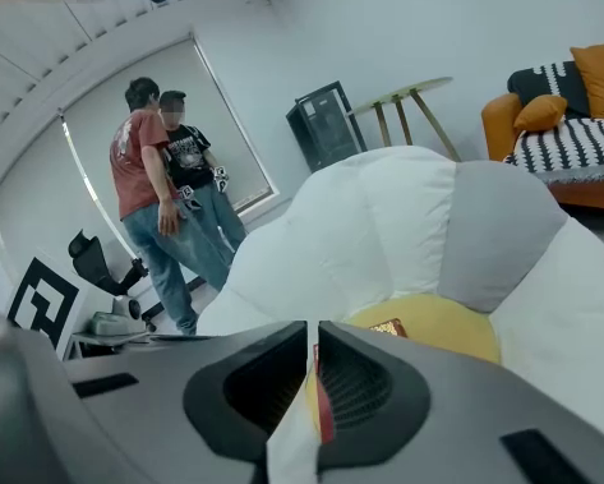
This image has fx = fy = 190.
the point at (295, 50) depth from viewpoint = 165 centimetres
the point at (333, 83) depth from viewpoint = 121 centimetres
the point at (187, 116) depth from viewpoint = 166 centimetres
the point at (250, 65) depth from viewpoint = 158 centimetres
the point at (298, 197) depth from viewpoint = 56 centimetres
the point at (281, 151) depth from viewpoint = 194 centimetres
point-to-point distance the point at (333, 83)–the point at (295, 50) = 114 centimetres
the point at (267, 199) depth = 202 centimetres
